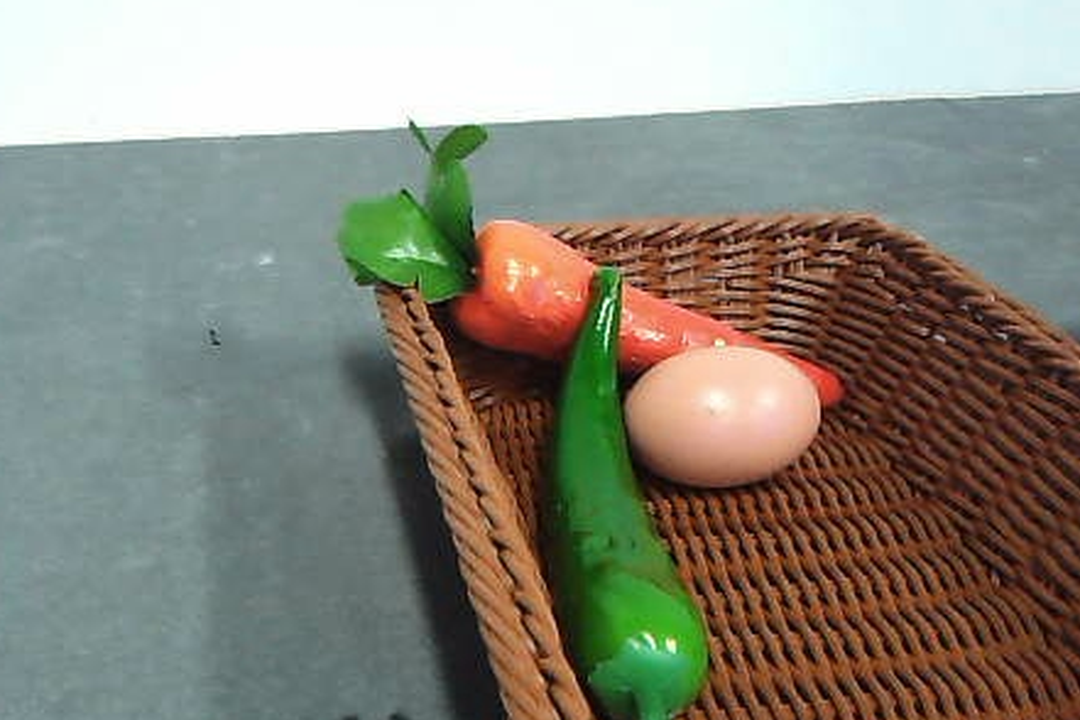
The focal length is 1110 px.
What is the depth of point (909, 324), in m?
0.384
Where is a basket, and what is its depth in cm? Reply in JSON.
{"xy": [948, 696], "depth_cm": 28.2}
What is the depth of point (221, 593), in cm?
33.6
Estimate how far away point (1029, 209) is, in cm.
61.4
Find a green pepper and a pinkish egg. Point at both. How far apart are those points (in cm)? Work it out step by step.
Green pepper: at (618, 552), depth ≈ 27.8 cm
Pinkish egg: at (721, 412), depth ≈ 33.6 cm
Offset across the image ≈ 5.8 cm
Depth offset = 33.6 - 27.8 = 5.8 cm
Straight-line distance = √(offset across the image² + depth offset²) = √(5.8² + 5.8²) = 8.2 cm
